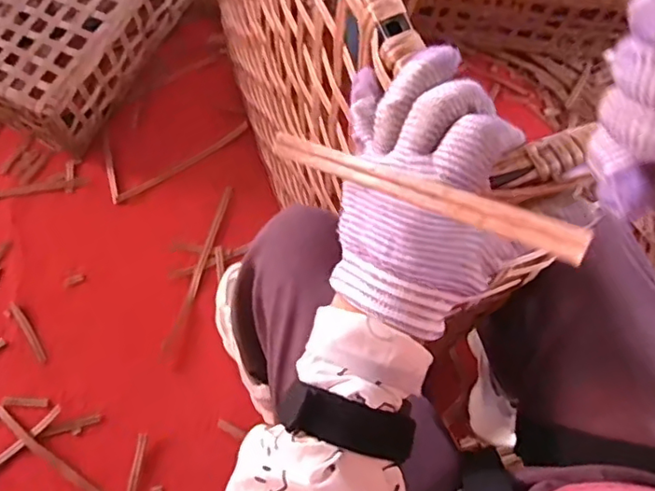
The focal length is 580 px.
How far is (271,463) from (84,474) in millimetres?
642

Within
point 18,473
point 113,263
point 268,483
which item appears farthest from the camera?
point 113,263

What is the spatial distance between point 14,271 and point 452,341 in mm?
670

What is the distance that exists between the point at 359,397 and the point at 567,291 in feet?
0.883

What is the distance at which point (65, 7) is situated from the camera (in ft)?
2.982

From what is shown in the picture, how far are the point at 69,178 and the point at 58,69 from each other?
0.584 ft

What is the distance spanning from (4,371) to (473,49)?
3.130 feet

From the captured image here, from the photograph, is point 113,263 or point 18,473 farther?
point 113,263

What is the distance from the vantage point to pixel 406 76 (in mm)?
267

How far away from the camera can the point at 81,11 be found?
0.908 meters

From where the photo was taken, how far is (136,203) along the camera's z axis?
0.943 metres

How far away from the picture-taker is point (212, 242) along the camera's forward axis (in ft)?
2.974

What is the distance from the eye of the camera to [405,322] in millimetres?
269

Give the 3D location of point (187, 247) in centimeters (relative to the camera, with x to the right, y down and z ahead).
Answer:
(-22.0, 0.4, 90.2)

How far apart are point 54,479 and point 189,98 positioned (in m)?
0.638

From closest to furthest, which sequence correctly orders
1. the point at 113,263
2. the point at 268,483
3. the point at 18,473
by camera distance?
the point at 268,483
the point at 18,473
the point at 113,263

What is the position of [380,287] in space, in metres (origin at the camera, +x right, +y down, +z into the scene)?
(0.025, 0.020, 0.272)

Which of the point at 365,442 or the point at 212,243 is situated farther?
the point at 212,243

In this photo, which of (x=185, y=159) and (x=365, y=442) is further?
(x=185, y=159)

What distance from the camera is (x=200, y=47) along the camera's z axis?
1.067 metres

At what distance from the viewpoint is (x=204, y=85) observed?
1031 mm

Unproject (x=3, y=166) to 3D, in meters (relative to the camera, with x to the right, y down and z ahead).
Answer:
(-0.532, -0.129, 0.945)

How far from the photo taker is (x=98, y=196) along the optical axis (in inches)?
37.09
